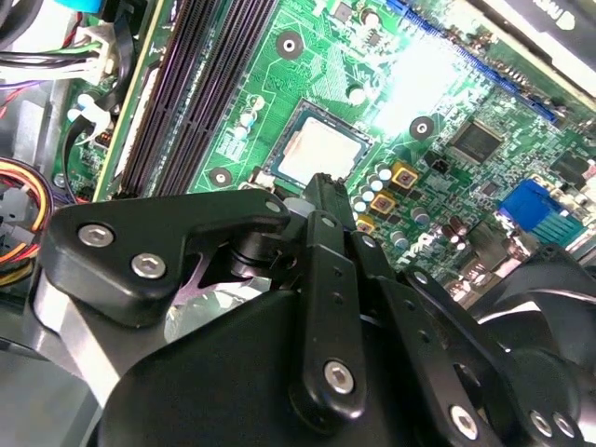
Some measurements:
Where along the depth axis is pixel (182, 160), counting from the camera (millimetres)? Use a full sentence.
Pixel (182, 160) sits 187 mm from the camera.
Please report the distance between the lens and the cpu. In millimetres, please. Use a full sentence.
The cpu is at a depth of 184 mm.
Which one is less deep in the scene, pixel (160, 49) or pixel (388, 407)? Use a full sentence.
Between pixel (160, 49) and pixel (388, 407), the lens is nearest to pixel (388, 407).
